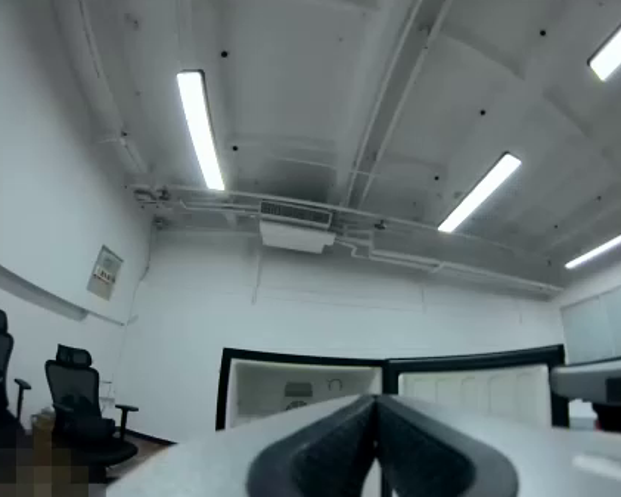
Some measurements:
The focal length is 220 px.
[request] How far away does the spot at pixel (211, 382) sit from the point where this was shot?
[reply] Around 2.51m
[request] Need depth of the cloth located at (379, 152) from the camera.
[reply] No cloth in view, so I can't say.
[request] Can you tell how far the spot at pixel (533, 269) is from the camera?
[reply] Around 3.14m
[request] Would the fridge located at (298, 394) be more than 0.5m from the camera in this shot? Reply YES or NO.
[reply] YES
